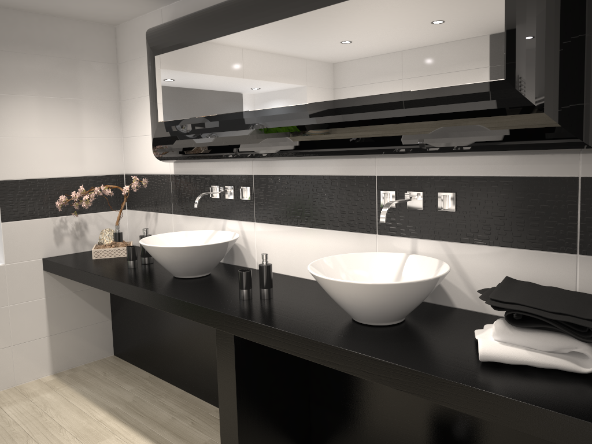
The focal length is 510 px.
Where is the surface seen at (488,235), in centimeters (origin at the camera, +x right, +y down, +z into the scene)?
(77, 12, 205)

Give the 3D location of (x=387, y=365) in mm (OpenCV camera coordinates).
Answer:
(292, 509, 1631)

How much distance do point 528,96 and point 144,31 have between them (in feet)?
9.25

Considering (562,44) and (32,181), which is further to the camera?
(32,181)

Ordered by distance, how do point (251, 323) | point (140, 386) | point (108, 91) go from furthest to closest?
point (108, 91), point (140, 386), point (251, 323)

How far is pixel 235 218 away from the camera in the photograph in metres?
3.12

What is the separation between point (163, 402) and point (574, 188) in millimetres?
2618

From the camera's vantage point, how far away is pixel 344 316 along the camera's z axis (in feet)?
6.88

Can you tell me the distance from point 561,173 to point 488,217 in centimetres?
32

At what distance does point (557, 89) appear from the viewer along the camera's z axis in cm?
162

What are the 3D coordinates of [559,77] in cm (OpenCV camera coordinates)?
(83, -40, 161)

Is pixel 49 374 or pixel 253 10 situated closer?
pixel 253 10

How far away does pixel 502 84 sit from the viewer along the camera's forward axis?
1703 mm

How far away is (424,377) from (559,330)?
1.53 feet

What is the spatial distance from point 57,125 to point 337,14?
7.82 ft

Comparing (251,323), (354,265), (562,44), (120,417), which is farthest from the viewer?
(120,417)

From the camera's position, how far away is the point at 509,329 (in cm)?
159

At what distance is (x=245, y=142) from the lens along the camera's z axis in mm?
2659

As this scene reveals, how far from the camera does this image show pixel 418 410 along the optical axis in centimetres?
213

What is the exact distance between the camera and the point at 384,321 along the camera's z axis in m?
1.94

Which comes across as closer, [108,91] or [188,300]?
[188,300]

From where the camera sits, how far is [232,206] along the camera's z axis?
123 inches

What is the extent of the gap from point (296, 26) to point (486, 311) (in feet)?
4.82
